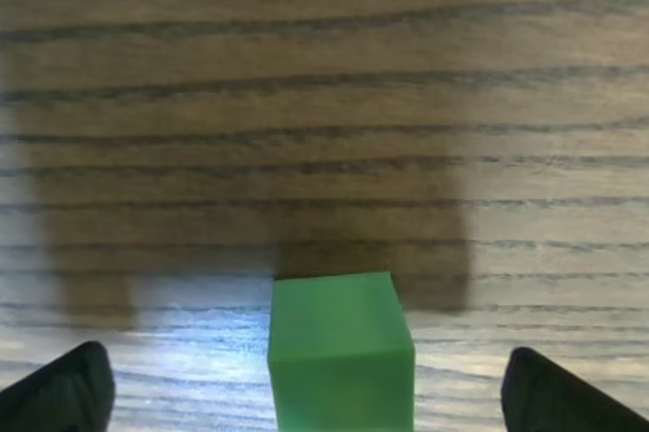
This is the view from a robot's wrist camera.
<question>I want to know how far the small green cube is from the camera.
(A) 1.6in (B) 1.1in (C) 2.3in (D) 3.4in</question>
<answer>(D)</answer>
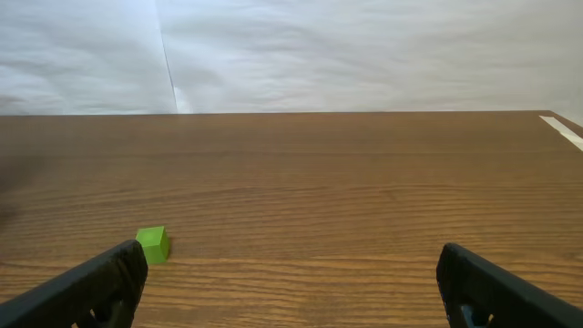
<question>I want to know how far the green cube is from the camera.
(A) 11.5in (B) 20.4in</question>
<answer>(A)</answer>
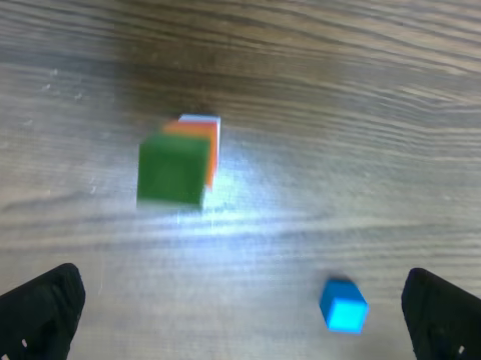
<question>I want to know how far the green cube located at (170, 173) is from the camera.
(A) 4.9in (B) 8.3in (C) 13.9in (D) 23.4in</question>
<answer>(A)</answer>
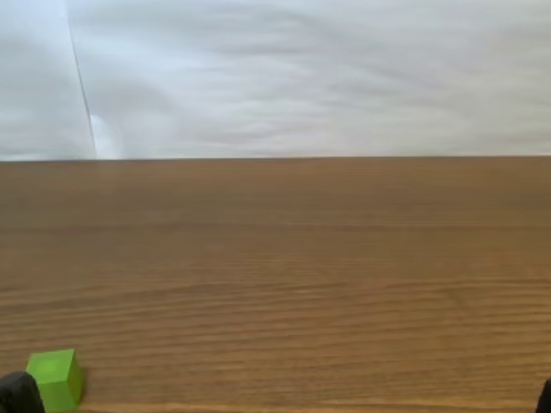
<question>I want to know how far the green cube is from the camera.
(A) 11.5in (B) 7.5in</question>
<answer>(A)</answer>
